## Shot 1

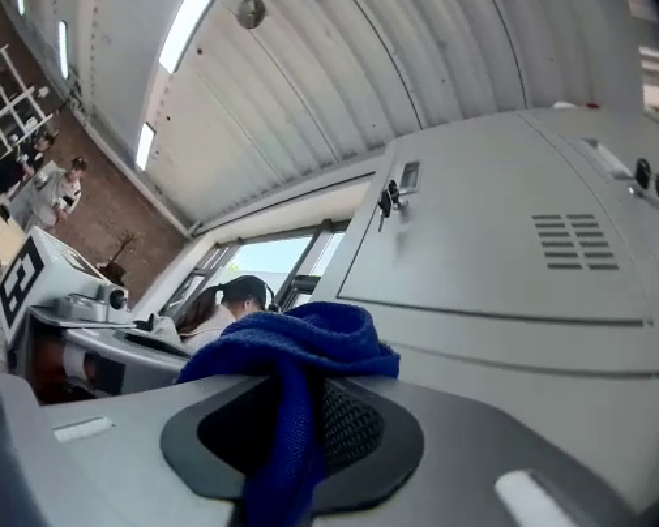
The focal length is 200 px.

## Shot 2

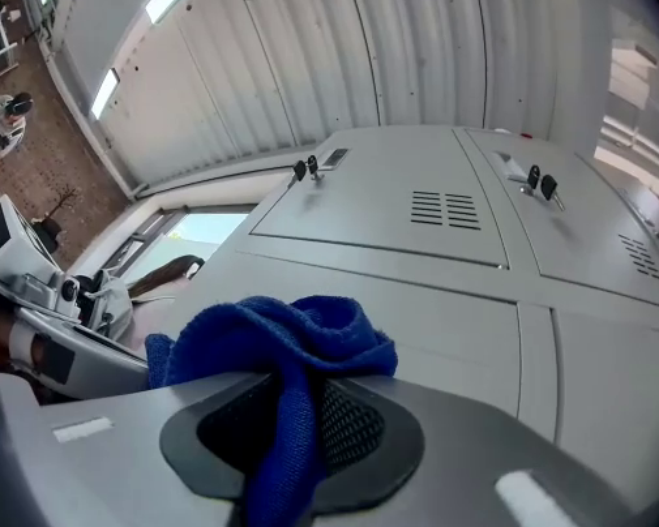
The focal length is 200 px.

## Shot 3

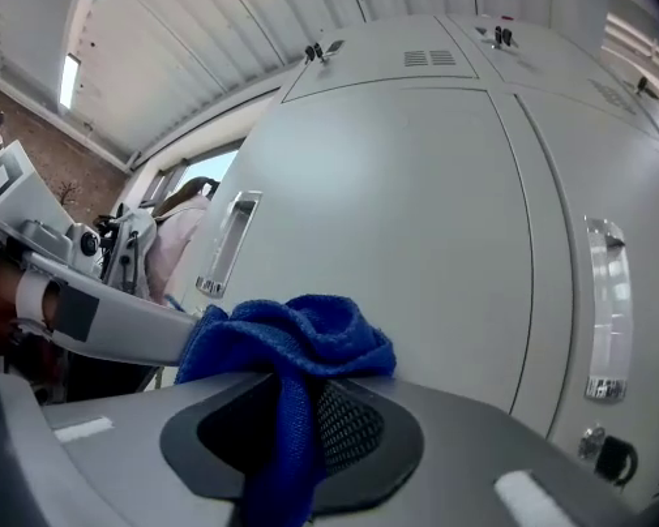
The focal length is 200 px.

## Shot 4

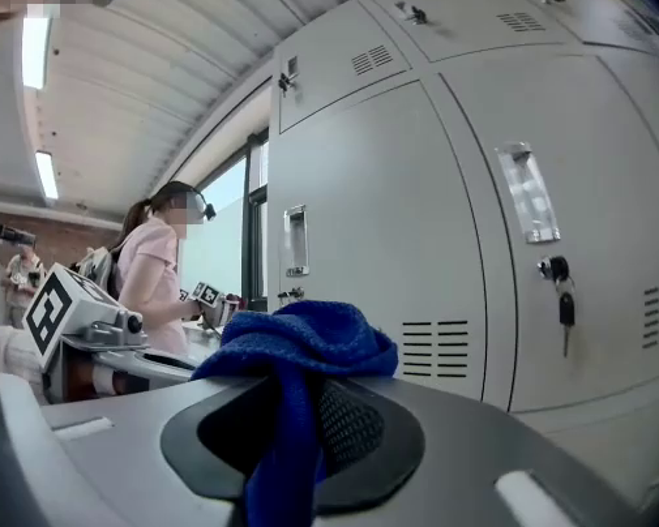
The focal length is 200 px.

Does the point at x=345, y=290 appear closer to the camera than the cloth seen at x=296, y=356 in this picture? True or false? False
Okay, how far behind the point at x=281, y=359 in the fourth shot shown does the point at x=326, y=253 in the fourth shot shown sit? From the camera, the point at x=326, y=253 in the fourth shot shown is more distant than the point at x=281, y=359 in the fourth shot shown by 198 mm.
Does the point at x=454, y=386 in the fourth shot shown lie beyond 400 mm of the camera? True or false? False
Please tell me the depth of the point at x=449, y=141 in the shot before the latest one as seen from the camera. In camera coordinates, the point at x=449, y=141 in the shot before the latest one has a depth of 132 mm.
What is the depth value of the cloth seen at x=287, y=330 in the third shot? The distance between the lens and the cloth seen at x=287, y=330 in the third shot is 96 mm.
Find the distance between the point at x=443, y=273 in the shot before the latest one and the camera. Looking through the camera, the point at x=443, y=273 in the shot before the latest one is about 106 mm away.
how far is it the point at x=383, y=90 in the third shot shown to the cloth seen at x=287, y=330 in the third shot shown Taking depth into account, the point at x=383, y=90 in the third shot shown and the cloth seen at x=287, y=330 in the third shot shown are 255 mm apart.
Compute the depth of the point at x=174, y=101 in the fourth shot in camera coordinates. The z-distance from the camera to the point at x=174, y=101 in the fourth shot is 1168 mm.
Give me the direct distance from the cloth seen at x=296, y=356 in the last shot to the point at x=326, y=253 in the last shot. A straight line from the cloth seen at x=296, y=356 in the last shot to the point at x=326, y=253 in the last shot would be 205 mm long.
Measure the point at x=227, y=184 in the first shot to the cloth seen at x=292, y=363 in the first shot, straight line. The distance from the point at x=227, y=184 in the first shot to the cloth seen at x=292, y=363 in the first shot is 2931 mm.
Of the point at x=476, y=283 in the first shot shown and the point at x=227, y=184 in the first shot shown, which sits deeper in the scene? Of the two, the point at x=476, y=283 in the first shot shown and the point at x=227, y=184 in the first shot shown, the farther is the point at x=227, y=184 in the first shot shown.
